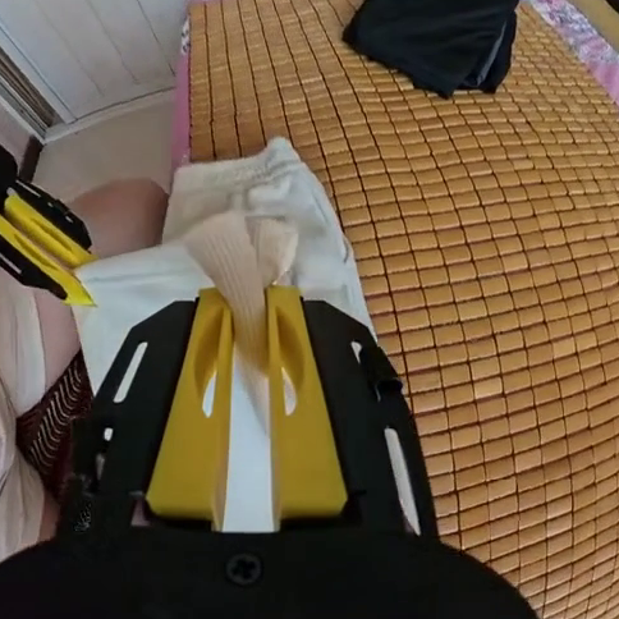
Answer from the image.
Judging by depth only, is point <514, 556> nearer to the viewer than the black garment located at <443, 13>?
Yes.

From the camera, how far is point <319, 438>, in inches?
2.9 inches.

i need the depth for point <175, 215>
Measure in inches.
14.4 inches.

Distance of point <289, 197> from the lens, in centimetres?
35.4 centimetres.

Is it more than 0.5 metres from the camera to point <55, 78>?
Yes.

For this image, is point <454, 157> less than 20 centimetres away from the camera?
No.

